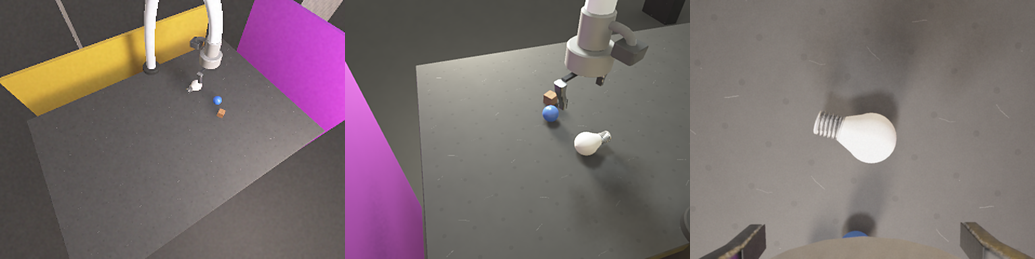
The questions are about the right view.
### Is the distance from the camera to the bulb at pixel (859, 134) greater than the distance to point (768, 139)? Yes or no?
No.

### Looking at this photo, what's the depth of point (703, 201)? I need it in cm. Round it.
25 cm.

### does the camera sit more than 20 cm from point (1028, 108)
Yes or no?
Yes.

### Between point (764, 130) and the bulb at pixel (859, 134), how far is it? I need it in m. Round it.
0.12 m.

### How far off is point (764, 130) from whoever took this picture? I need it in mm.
241 mm.

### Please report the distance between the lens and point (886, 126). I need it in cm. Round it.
20 cm.

